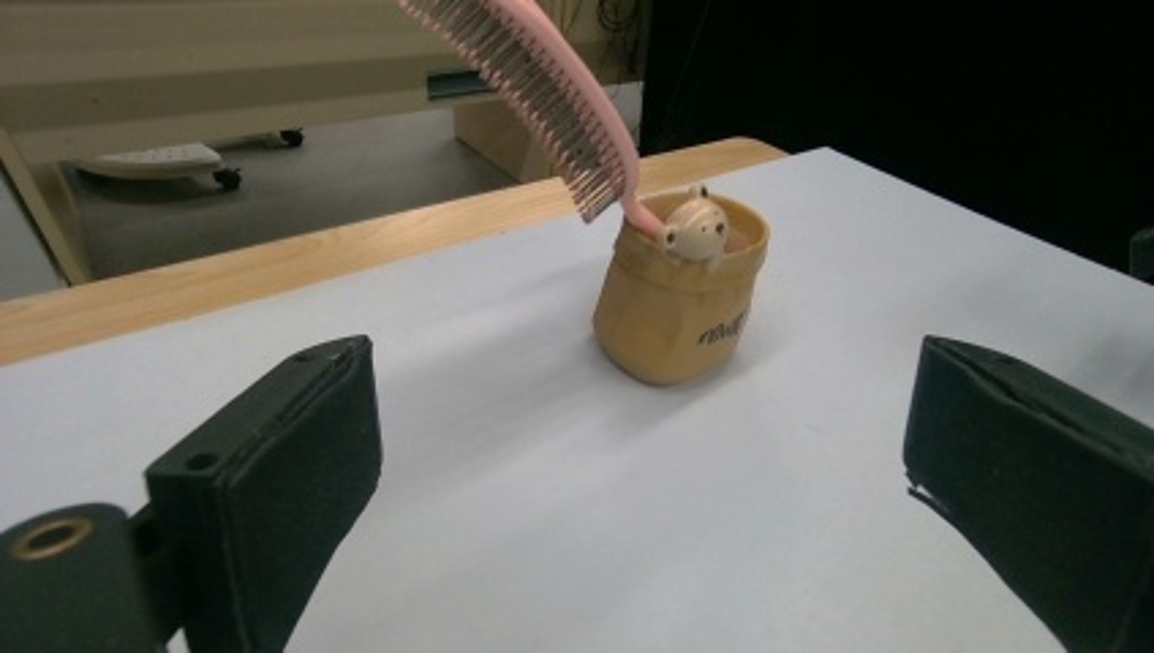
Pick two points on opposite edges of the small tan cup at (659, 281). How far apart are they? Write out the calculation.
Real size ≈ 7.5 cm
Endpoints: (611, 267), (749, 308)
Apparent size = √((749 − 611)² + (308 − 267)²) = 144 px
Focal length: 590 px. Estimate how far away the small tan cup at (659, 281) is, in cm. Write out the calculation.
Depth = focal length × real size / apparent size = 590 × 7.5 / 144 = 30.7 cm
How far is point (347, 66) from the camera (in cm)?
128.5
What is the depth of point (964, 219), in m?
0.515
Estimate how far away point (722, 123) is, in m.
1.542
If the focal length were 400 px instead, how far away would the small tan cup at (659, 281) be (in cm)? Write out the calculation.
Depth = focal length × real size / apparent size = 400 × 7.5 / 144 = 20.8 cm
